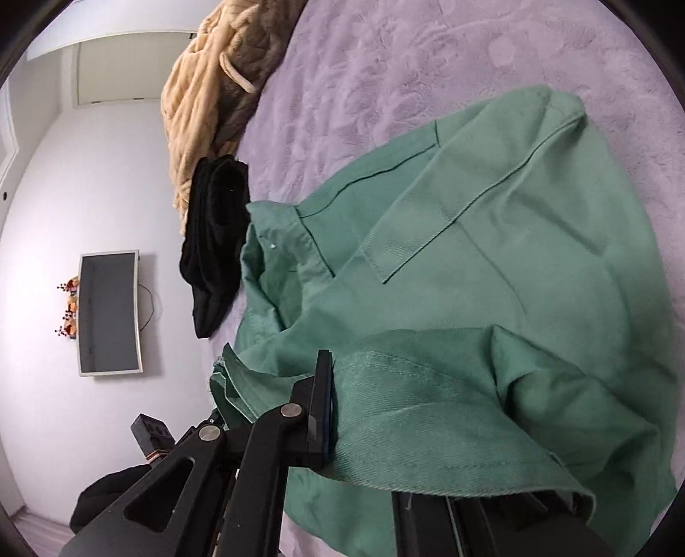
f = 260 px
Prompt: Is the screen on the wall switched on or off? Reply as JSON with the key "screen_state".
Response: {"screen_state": "off"}

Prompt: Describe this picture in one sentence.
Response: A black gripper holds part of a green garment lying on a pale purple bedspread, with black and tan fabric items nearby and a screen mounted on a white wall in the background.

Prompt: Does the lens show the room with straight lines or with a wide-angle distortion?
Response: Wide-angle distortion

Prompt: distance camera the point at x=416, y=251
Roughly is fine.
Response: About 11 centimetres.

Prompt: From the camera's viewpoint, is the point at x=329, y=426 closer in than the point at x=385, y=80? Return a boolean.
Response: True

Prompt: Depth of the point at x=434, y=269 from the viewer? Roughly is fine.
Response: About 11 centimetres.

